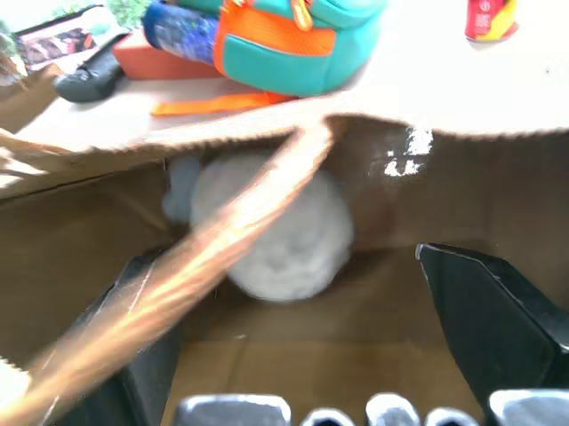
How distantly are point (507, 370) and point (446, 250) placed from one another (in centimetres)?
3.1

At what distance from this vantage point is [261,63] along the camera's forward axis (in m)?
0.320

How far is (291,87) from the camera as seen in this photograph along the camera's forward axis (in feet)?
1.091

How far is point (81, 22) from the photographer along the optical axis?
830mm

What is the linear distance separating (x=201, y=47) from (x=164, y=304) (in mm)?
332

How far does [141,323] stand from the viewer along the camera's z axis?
0.207 feet

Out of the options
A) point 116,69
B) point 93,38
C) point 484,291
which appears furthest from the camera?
point 93,38

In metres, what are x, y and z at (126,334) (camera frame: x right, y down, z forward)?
(-0.027, 0.021, 0.060)

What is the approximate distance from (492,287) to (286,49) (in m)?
0.290

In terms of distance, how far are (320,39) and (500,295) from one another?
292 mm

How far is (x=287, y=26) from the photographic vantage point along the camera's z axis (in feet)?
0.993

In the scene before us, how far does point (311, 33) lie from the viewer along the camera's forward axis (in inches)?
11.87

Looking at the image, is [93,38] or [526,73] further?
[93,38]

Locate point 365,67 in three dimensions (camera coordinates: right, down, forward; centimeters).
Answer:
(9.0, -15.5, 36.4)

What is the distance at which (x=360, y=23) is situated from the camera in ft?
1.048

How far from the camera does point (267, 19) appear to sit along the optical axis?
30.6 cm

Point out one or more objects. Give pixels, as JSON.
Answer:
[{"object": "fuzzy grey-blue ball", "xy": [289, 235]}]

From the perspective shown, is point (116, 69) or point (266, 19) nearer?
point (266, 19)
